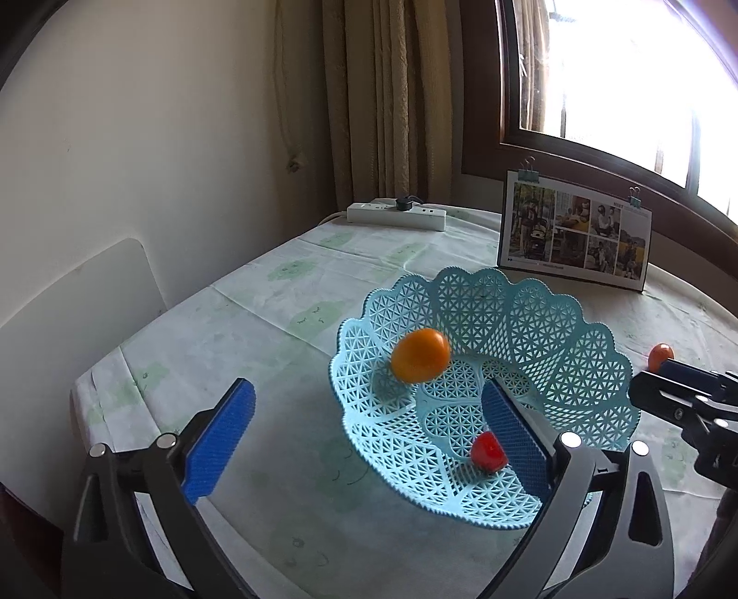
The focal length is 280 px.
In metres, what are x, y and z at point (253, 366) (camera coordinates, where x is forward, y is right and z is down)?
(0.234, -0.100, 0.057)

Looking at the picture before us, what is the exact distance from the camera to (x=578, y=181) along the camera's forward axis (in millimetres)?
587

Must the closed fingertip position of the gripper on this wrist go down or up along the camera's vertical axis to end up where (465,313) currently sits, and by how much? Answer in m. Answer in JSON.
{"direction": "up", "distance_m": 0.025}

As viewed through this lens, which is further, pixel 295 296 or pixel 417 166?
pixel 417 166

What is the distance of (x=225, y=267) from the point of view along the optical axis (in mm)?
670

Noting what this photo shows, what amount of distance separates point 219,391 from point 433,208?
1.734 feet

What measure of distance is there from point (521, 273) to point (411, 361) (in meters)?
0.264

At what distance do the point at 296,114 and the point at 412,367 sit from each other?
0.786 m

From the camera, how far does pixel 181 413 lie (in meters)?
0.186

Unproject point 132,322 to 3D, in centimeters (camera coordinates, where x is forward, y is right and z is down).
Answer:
(47.2, -52.2, 4.6)

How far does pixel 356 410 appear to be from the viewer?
156 mm

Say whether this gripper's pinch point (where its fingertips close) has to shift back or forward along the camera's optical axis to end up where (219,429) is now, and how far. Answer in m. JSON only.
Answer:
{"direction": "back", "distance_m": 0.052}

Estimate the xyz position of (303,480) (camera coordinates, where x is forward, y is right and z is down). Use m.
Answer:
(0.152, -0.040, 0.113)

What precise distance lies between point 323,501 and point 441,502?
7.4 centimetres

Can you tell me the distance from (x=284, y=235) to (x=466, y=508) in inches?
31.89

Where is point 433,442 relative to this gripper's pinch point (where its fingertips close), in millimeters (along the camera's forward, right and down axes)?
(41, 45, 60)

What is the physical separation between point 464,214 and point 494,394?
1.691 feet

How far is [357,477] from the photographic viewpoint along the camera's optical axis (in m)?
0.154

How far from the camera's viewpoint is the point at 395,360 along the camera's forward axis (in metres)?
0.207

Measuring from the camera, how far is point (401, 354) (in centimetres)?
20.3

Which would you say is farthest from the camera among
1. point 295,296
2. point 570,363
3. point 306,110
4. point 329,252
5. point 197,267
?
point 306,110

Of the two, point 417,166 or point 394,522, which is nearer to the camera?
point 394,522

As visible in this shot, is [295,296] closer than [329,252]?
Yes

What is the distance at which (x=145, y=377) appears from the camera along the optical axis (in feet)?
0.701

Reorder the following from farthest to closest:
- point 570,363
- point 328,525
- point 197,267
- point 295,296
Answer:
1. point 197,267
2. point 295,296
3. point 570,363
4. point 328,525

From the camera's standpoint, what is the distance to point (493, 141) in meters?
0.683

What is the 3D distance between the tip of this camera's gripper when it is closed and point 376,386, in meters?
0.066
